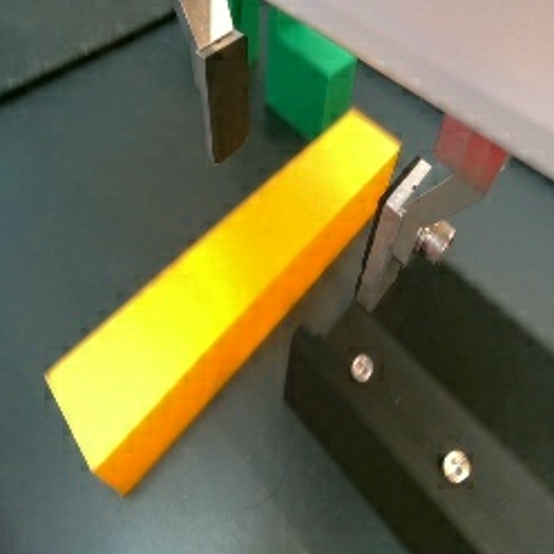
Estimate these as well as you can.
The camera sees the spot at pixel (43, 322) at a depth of 18.4 cm.
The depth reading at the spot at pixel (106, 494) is 14.9 cm.
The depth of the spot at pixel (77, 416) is 12.7 cm.
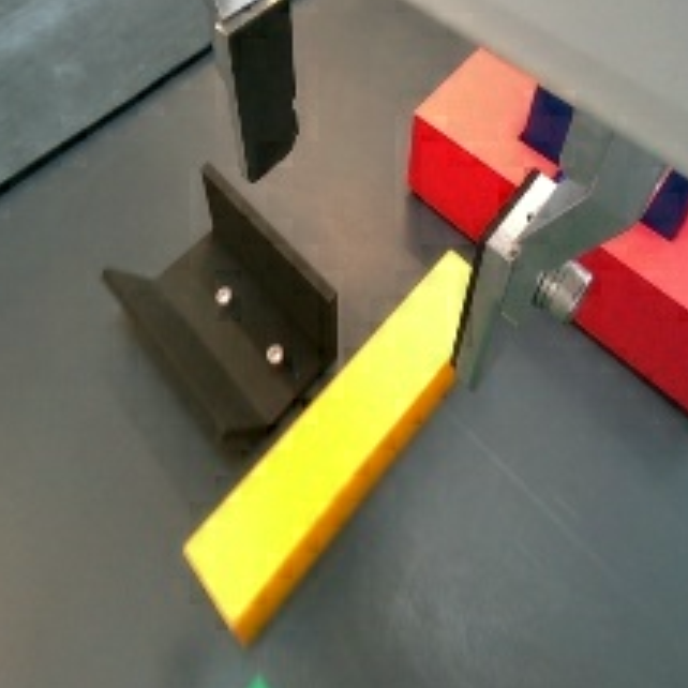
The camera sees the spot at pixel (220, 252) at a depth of 35.0 cm.
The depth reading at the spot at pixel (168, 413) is 30.4 cm.
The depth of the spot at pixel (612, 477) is 28.6 cm.
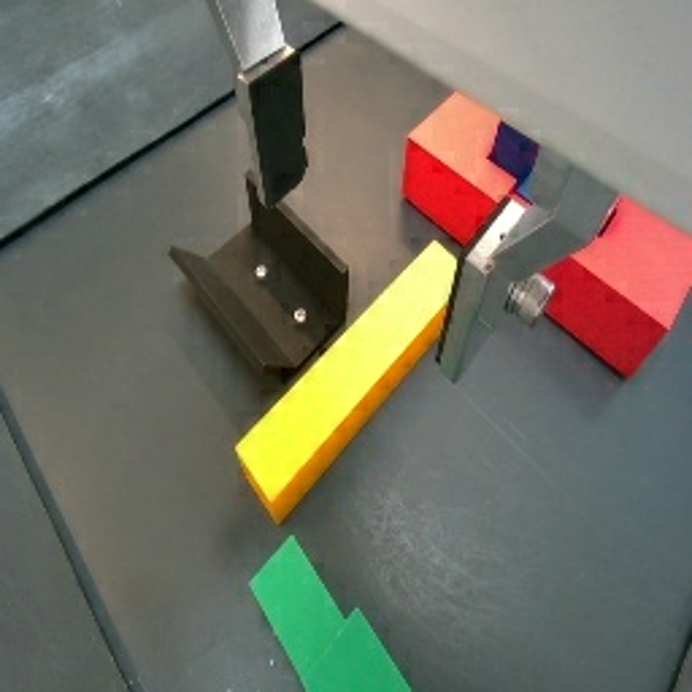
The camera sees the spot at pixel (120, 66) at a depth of 43.0 cm.
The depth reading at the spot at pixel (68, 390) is 32.6 cm.
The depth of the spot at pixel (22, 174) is 39.1 cm.
